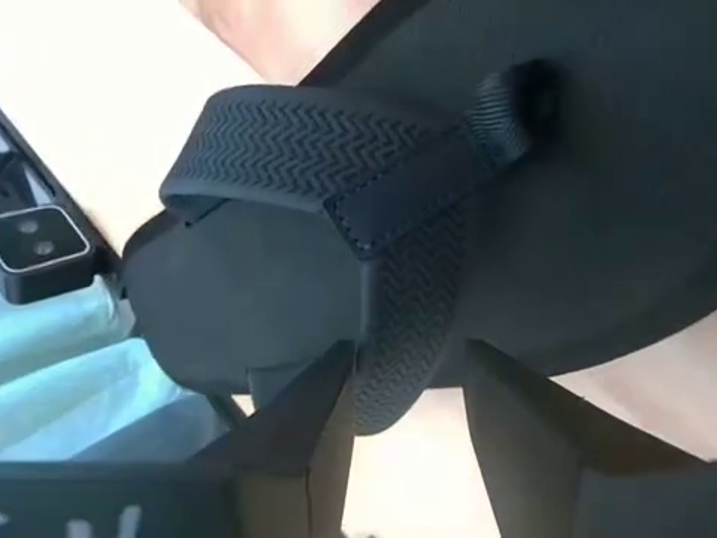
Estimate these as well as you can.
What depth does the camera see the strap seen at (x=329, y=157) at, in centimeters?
roughly 11.3 centimeters

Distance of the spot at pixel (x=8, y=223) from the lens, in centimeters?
roughly 26.3 centimeters

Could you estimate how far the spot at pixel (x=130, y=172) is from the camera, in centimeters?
roughly 25.0 centimeters

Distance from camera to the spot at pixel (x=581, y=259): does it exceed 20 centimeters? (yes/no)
no

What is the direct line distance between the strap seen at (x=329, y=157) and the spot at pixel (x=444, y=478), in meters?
roughly 0.130 meters

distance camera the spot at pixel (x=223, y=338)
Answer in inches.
roughly 8.1 inches

